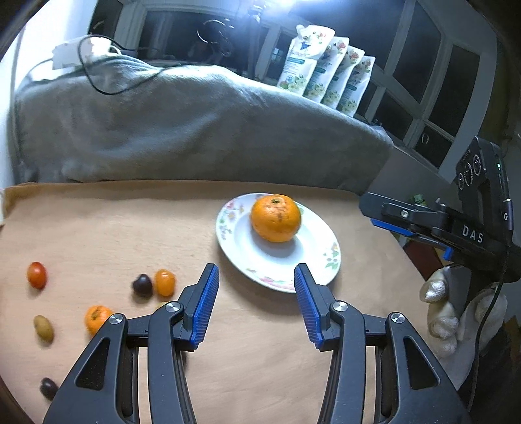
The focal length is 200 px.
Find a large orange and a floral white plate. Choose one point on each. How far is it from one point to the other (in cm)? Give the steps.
Large orange: pixel (275, 218), depth ≈ 25.7 cm
Floral white plate: pixel (268, 262), depth ≈ 26.2 cm
Offset across the image ≈ 5.9 cm
Depth offset = 26.2 − 25.7 = 0.5 cm
Straight-line distance = √(offset across the image² + depth offset²) = √(5.9² + 0.5²) = 5.9 cm
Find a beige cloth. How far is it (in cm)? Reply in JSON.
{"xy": [257, 368], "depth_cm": 15.6}
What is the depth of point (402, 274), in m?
0.320
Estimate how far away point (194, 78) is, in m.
0.221
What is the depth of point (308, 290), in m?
0.091
